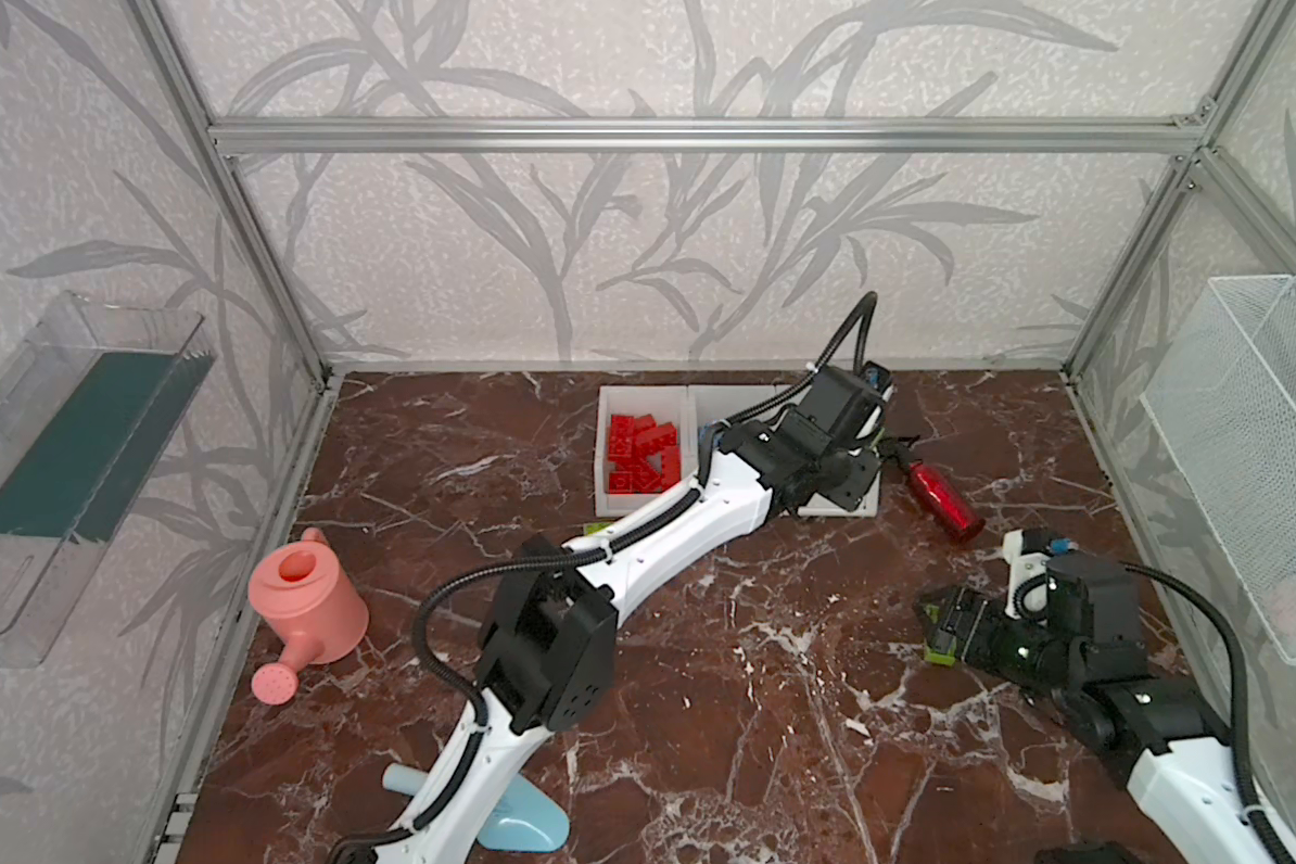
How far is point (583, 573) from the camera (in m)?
0.572
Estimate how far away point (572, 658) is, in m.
0.553
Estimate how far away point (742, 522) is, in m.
0.662
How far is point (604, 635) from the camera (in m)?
0.548
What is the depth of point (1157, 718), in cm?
56.3
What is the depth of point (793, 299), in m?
1.189
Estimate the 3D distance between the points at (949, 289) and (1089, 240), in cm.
19.2
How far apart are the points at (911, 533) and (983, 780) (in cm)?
31.2
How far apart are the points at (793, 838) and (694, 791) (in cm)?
11.0
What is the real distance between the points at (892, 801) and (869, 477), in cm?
34.1
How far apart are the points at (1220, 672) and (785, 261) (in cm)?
75.4
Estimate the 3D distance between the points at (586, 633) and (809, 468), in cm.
25.4
